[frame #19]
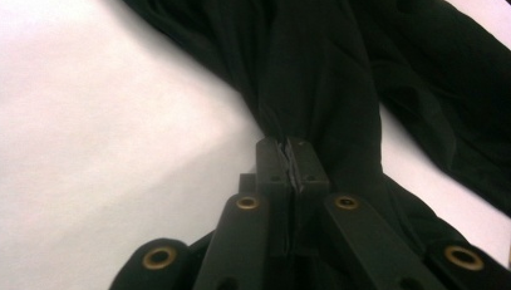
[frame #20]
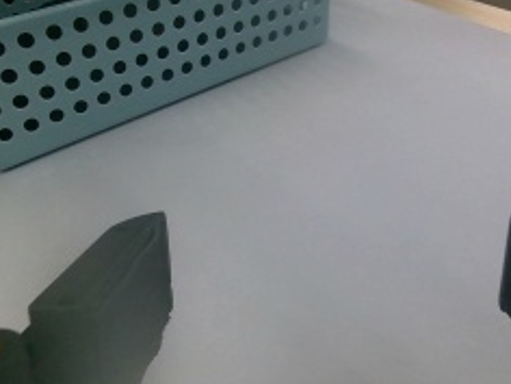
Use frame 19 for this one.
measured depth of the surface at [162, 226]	9.3 centimetres.
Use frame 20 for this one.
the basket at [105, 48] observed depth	28.6 centimetres.
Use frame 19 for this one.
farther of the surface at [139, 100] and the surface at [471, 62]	The surface at [471, 62].
